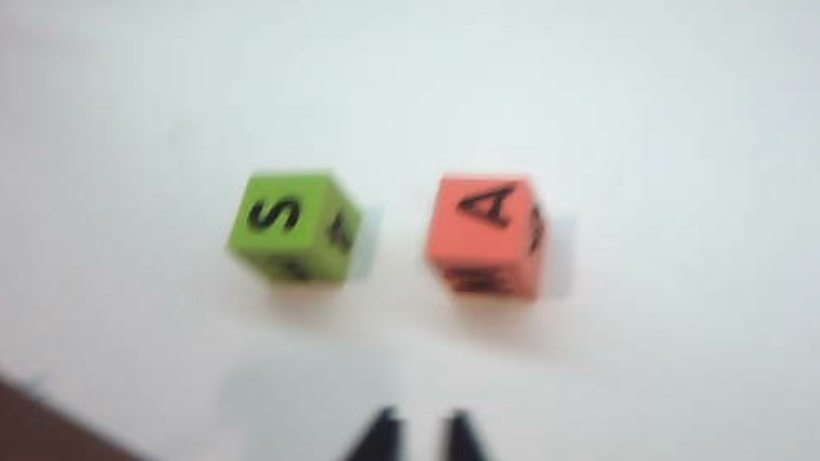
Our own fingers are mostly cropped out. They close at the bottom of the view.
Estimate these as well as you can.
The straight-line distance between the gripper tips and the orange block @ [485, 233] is 288 millimeters.
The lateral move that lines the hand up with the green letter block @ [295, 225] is 106 millimeters left.
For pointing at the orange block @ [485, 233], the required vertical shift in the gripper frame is down.
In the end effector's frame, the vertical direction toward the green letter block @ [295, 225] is down.
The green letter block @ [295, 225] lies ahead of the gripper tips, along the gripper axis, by 265 millimeters.
